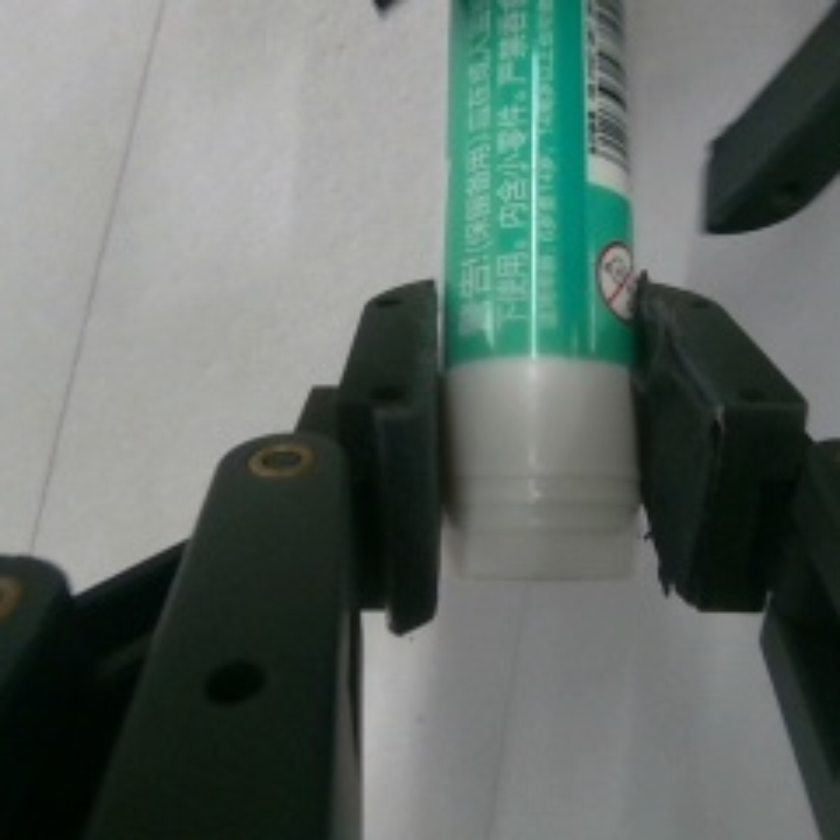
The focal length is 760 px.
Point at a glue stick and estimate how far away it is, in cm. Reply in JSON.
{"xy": [540, 274], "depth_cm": 8.1}
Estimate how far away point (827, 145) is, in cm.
9.2
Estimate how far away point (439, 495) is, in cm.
7.7
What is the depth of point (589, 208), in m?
0.083
